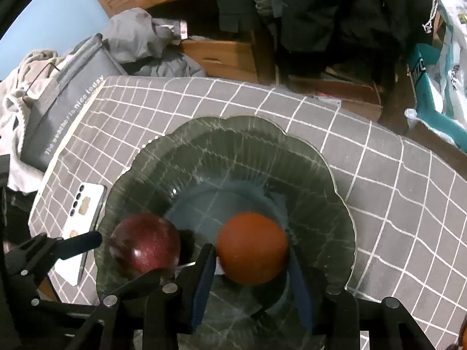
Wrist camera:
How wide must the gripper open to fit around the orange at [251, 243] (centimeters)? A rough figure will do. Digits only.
4
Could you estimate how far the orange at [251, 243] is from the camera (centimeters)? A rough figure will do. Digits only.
11
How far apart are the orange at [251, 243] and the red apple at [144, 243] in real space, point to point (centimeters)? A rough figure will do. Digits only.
10
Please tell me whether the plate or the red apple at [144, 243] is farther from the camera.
plate
